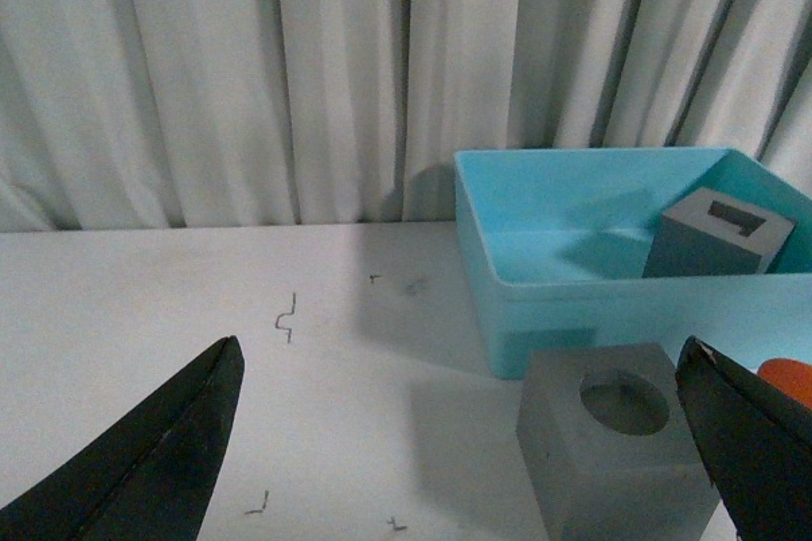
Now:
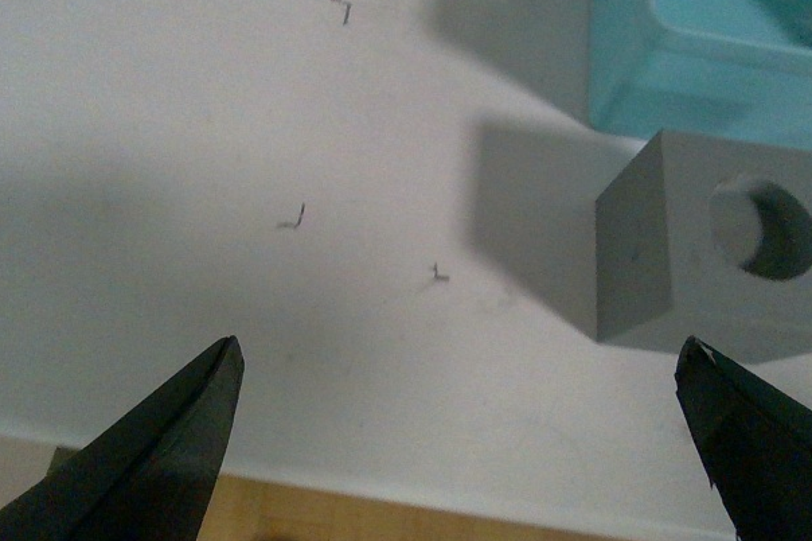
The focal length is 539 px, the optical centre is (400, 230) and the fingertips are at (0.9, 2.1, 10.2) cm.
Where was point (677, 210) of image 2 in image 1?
[557, 401]
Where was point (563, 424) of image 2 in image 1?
out of view
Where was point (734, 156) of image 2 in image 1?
[586, 357]
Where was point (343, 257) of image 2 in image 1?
[308, 530]
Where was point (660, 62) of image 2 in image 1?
[516, 311]
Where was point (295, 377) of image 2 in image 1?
out of view
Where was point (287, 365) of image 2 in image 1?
out of view
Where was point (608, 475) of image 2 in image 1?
out of view
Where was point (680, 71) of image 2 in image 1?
[532, 314]
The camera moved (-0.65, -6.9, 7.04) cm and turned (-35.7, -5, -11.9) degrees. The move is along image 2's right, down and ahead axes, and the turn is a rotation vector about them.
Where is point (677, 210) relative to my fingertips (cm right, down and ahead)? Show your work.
Match in image 1: (557, 401)
Lens distortion: small
With the camera's turn undone = (557, 401) rotated by (35.7, 5, 11.9) degrees = (604, 91)
Shift in y = 91 - 210 = -119 px
Pixels from centre = 91 - 230 = -139 px
Depth = (focal length · move down - pixels from centre · move ahead) / shift = (539 · (-6.9) - (-139) · 7.04) / (-119) = (-3719.1 - (-978.56)) / (-119) = -2740.54 / (-119) = 23.0 cm
Right of the camera = (x - centre x) · depth / focal length = (677 - 400) · 23.0 / 539 = 11.8 cm
Down from the camera = (y - centre y) · depth / focal length = (210 - 230) · 23.0 / 539 = -0.9 cm
From the fingertips = (right, down, depth) - fingertips = (11.8, -0.9, 23.0) - (0.9, 2.1, 10.2) = (10.9, -3.0, 12.8) cm
Is that point where the fingertips would close? no
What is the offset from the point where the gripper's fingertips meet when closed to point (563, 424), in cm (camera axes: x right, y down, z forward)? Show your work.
Match in image 1: out of view, so can't triangulate
Depth ≈ 27.8 cm
Right of the camera = (x - centre x) · depth / focal length = (563 - 400) · 27.8 / 539 = 8.4 cm
Down from the camera = (y - centre y) · depth / focal length = (424 - 230) · 27.8 / 539 = 10.0 cm
From the fingertips = (right, down, depth) - fingertips = (8.4, 10.0, 27.8) - (0.9, 2.1, 10.2) = (7.5, 7.9, 17.6) cm
Is that point where the fingertips would close? no
